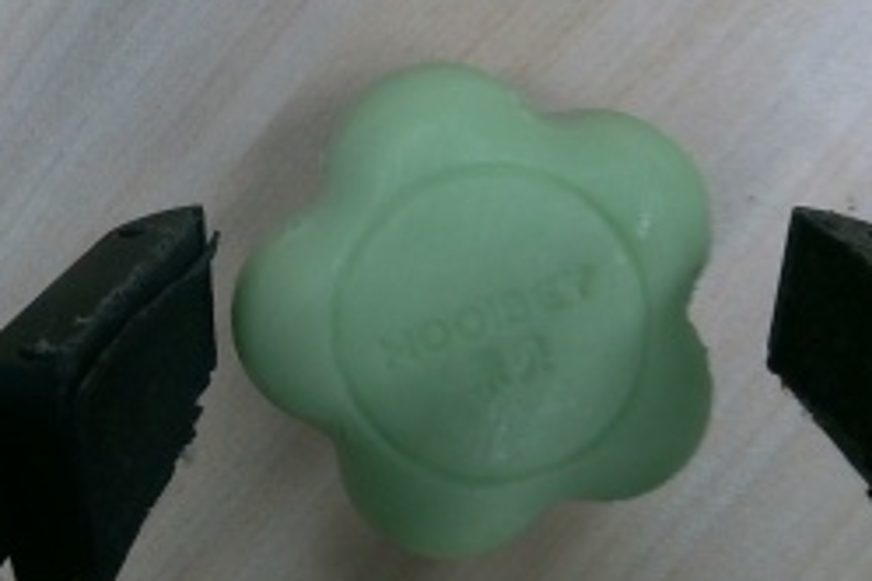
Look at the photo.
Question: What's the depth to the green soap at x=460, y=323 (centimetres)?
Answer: The distance between the lens and the green soap at x=460, y=323 is 9.3 cm.

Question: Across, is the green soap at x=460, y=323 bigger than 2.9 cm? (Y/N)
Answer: Y.

